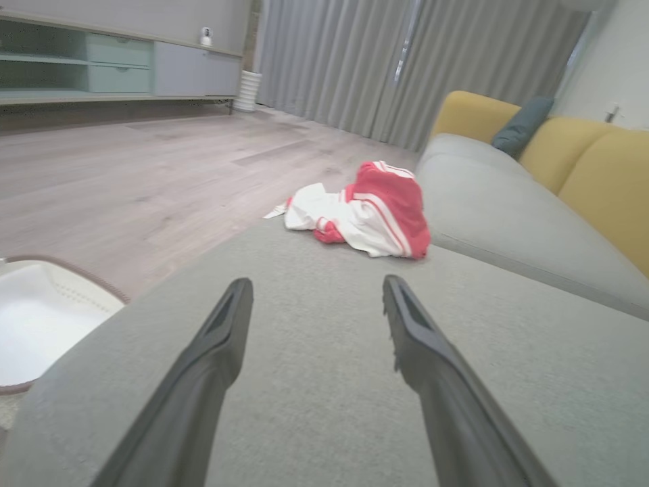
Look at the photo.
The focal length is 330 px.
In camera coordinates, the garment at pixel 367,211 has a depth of 0.4m.
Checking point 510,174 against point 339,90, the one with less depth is point 510,174.
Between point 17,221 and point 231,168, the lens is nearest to point 17,221.
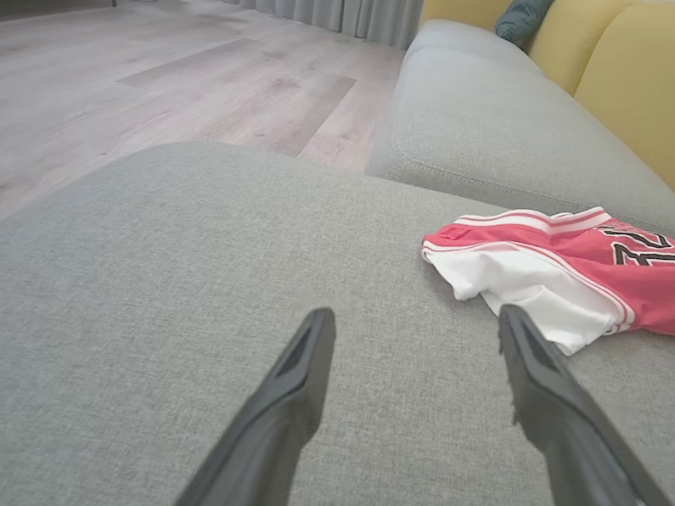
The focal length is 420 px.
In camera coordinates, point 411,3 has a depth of 3.3m.
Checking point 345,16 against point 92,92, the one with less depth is point 92,92.
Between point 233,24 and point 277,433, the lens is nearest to point 277,433.
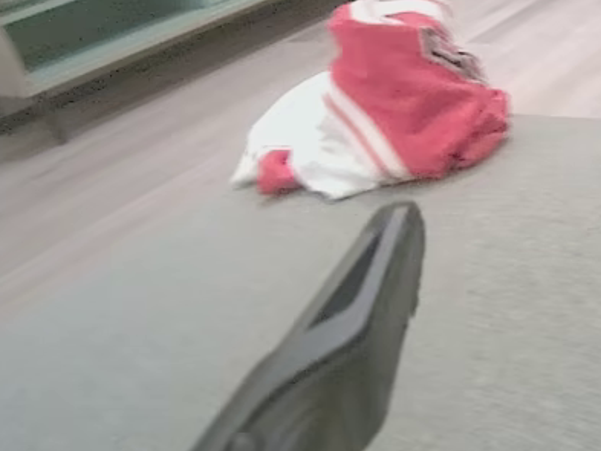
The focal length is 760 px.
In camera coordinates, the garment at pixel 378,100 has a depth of 0.5m.
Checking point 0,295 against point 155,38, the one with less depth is point 0,295.
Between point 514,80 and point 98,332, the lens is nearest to point 98,332.
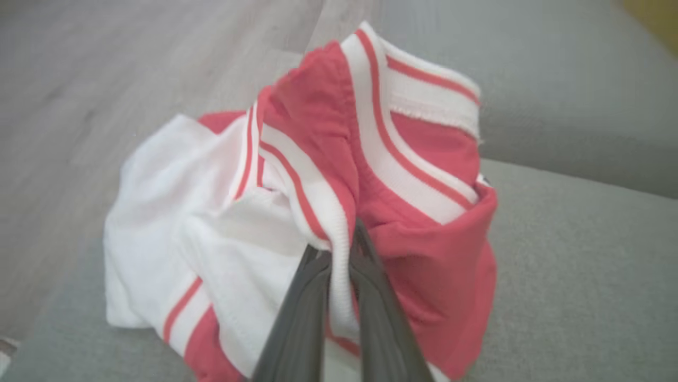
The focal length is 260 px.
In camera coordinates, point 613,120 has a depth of 0.3m.
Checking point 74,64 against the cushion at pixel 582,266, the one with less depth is the cushion at pixel 582,266.
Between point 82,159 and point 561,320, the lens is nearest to point 561,320.
